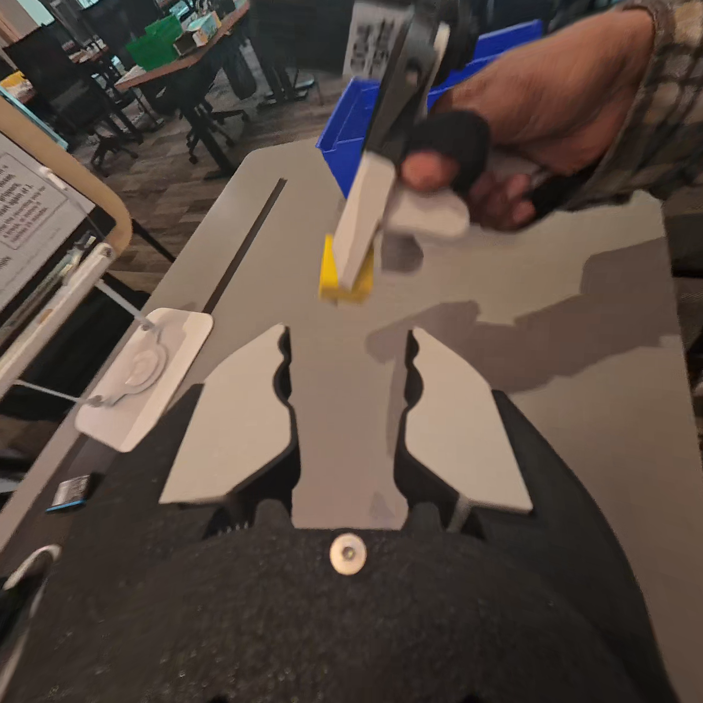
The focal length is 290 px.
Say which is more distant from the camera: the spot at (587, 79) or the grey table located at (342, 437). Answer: grey table located at (342, 437)
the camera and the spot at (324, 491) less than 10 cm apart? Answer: Nope
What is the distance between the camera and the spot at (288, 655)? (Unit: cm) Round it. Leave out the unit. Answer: 4
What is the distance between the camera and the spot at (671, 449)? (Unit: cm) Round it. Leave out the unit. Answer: 23
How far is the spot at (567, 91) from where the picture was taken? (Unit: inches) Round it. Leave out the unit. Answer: 6
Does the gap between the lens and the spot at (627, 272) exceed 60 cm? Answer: Nope
